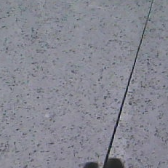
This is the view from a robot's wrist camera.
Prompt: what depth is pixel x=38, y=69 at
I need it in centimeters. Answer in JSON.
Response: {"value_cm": 36.1}

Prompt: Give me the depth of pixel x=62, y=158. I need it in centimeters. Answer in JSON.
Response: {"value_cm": 29.4}

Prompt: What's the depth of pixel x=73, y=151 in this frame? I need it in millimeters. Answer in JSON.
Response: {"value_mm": 297}

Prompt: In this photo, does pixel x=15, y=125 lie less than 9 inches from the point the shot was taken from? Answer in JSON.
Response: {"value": false}

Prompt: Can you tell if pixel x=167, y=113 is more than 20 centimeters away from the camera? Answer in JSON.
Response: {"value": true}

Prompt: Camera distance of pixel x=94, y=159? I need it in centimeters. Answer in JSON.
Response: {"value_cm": 29.1}

